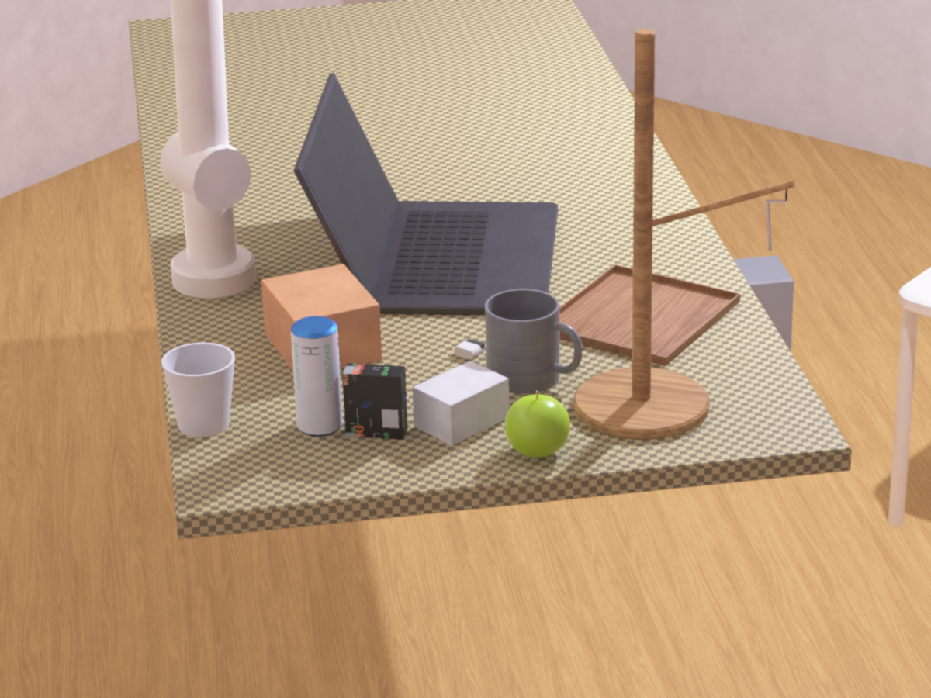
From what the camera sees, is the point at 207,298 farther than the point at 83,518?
No

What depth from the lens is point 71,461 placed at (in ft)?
14.92

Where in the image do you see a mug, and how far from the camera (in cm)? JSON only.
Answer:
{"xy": [527, 340], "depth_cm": 279.6}

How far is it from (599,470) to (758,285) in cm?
186.5

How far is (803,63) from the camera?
5855 millimetres

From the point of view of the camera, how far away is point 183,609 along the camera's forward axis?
4078mm

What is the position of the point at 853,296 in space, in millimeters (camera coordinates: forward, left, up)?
(5106, -836, 113)

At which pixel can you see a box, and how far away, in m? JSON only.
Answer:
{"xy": [460, 402], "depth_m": 2.706}

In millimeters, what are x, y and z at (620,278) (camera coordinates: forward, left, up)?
(3099, -202, 92)

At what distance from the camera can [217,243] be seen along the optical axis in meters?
3.07

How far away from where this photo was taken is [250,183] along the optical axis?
11.225 feet

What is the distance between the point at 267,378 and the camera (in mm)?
2881

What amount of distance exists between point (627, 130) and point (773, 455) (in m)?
1.00

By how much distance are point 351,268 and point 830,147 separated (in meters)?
3.06

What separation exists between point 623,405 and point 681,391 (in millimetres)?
77

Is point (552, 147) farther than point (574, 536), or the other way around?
point (574, 536)

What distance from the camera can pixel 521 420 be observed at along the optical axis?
2656mm

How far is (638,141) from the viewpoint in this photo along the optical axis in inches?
103.43

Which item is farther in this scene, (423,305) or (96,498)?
(96,498)
